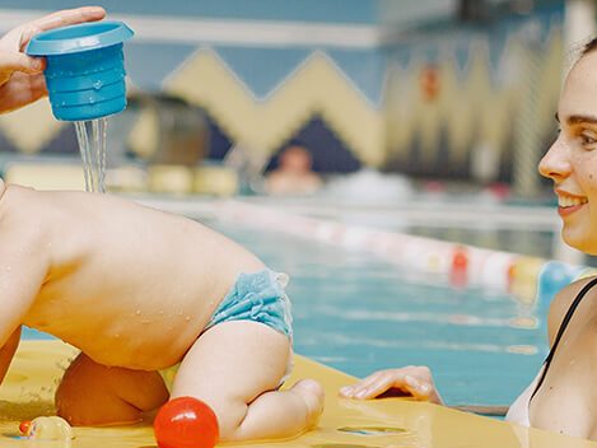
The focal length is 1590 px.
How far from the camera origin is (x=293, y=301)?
253 inches

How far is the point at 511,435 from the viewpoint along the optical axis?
8.82 ft

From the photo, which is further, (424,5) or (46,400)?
(424,5)

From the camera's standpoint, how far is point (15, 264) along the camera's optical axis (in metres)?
2.49

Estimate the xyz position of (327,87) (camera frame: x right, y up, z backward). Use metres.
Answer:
(0.39, 1.87, -22.08)

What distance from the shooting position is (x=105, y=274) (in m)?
2.60

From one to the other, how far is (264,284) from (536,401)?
575 mm

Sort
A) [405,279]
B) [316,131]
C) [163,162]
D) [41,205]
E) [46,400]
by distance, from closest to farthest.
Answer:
[41,205] → [46,400] → [405,279] → [163,162] → [316,131]

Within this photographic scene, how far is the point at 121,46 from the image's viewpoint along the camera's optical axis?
2.89 meters

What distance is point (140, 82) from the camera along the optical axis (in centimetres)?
2146

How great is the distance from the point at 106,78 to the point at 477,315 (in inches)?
132

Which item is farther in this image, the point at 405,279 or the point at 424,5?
the point at 424,5

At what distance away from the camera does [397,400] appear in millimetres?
3185

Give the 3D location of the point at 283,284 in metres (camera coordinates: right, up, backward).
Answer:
(-0.03, -0.11, -2.83)

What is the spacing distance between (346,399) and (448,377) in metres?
1.18

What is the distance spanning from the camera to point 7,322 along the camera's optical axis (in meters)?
2.47

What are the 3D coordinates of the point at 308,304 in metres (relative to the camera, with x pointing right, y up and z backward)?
(0.04, -0.32, -6.27)

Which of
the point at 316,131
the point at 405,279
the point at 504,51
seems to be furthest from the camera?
the point at 316,131

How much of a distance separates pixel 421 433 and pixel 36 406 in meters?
0.73

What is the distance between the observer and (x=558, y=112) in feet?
9.00

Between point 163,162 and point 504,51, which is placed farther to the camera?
point 504,51

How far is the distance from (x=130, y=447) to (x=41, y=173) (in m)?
10.8

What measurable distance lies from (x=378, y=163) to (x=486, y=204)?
8004 millimetres
